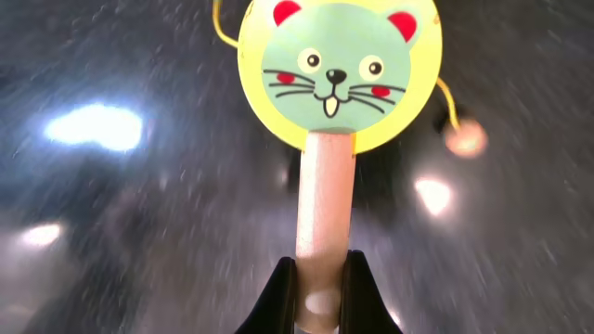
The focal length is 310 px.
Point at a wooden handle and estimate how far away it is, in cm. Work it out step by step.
Location: (327, 181)
Edge pixels: (297, 232), (348, 235)
Size in the image = sqrt((348 - 297)^2 + (235 - 232)^2) = 51 px
Physical size: about 1.3 cm
Distance from the camera = focal length * physical size / size in the image = 310 * 1.3 / 51 = 7.9 cm
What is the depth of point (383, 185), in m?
0.12
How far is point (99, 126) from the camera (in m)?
0.13
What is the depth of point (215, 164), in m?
0.12
